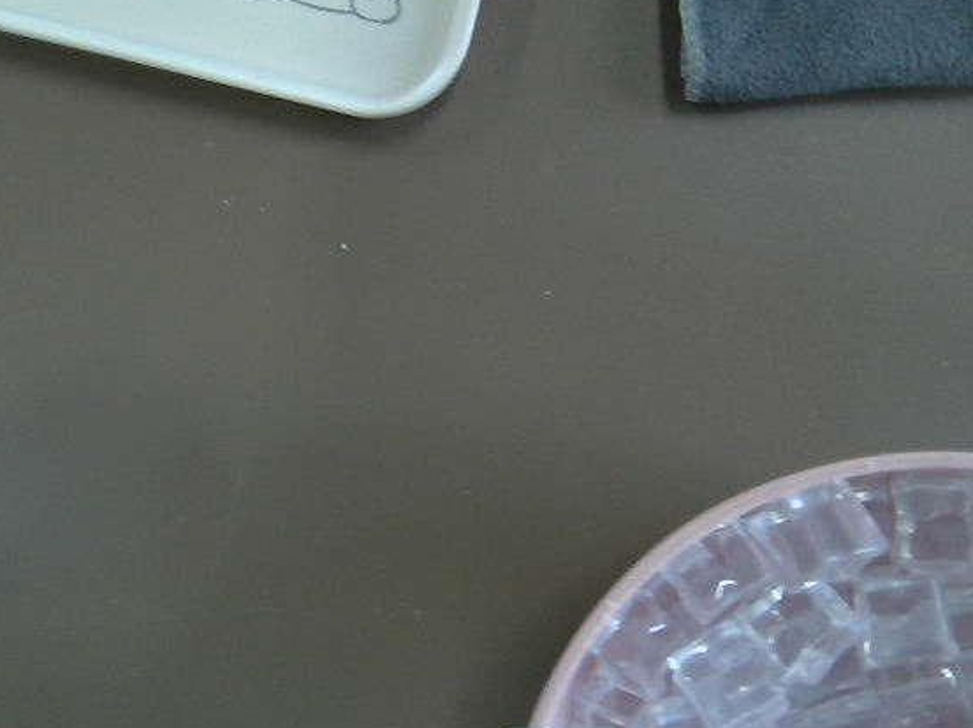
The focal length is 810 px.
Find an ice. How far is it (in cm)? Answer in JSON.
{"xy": [817, 535], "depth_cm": 21.0}
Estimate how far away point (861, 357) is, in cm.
27.8
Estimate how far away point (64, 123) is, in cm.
30.3
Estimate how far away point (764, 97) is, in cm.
27.3
